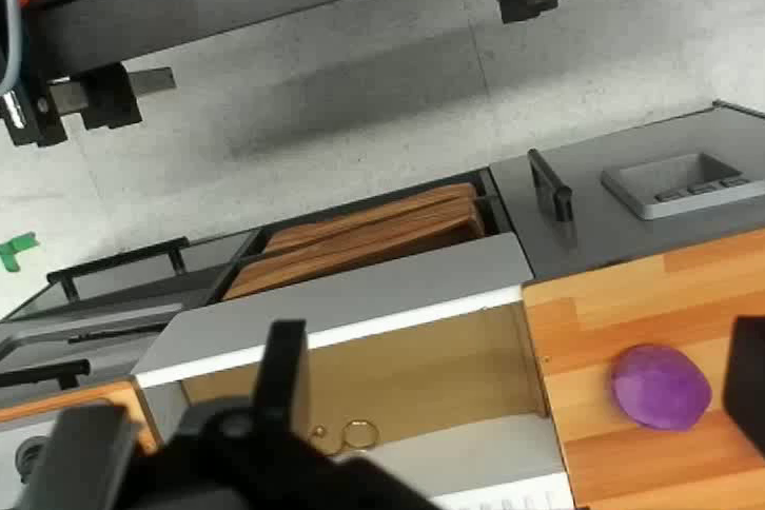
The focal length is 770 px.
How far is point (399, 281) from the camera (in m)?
0.714
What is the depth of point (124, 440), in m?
0.107
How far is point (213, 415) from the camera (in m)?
0.113
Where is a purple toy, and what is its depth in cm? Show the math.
Pixel: (662, 387)
Edge pixels: (660, 344), (660, 431)
Apparent size = 431 − 344 = 87 px
Physical size ≈ 6.5 cm
Depth = focal length × physical size ÷ apparent size = 770 × 6.5 ÷ 87 = 57.5 cm
